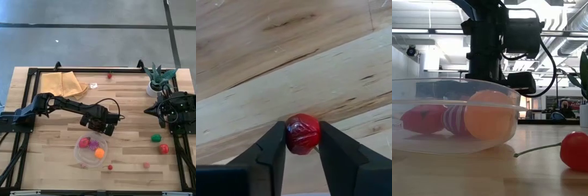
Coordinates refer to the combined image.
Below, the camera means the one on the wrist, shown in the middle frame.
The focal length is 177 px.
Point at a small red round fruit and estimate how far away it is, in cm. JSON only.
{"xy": [303, 134], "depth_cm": 9.1}
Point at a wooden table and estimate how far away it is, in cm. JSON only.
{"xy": [222, 65], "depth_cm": 9.0}
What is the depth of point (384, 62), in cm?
9.1
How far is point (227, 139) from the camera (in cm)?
11.1
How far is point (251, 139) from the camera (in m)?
0.111
